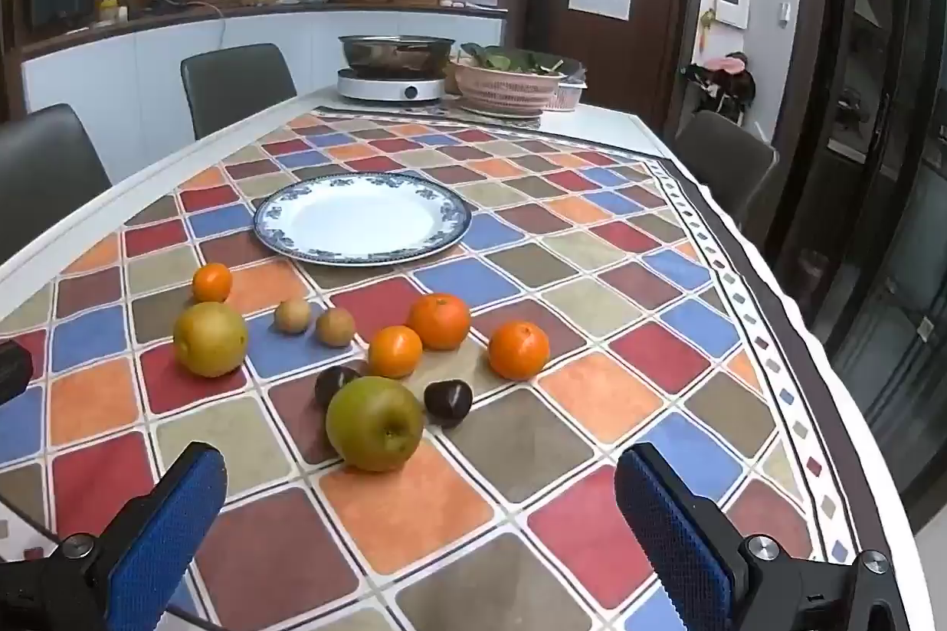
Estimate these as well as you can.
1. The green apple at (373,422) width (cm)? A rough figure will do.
5 centimeters
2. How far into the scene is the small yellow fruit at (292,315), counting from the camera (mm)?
317 millimeters
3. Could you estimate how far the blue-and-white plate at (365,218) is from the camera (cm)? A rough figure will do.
48 centimeters
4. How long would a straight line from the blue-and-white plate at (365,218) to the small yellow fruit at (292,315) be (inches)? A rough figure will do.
8 inches
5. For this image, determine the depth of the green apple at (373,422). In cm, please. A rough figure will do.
22 centimeters
